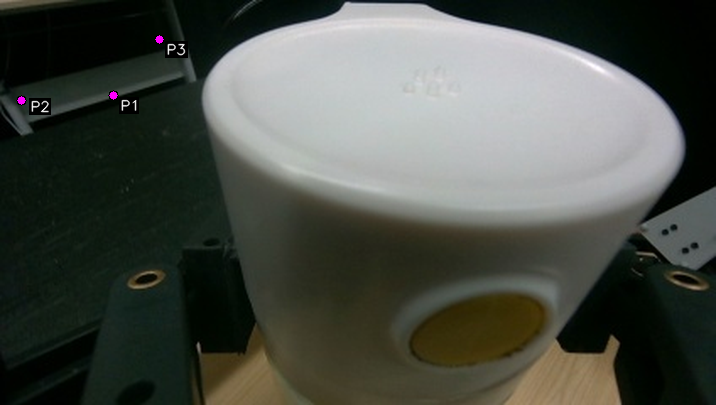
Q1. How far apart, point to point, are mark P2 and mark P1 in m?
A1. 0.33

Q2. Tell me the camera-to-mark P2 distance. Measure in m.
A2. 1.50

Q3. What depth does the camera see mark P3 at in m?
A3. 1.75

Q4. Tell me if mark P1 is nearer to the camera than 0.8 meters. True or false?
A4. False.

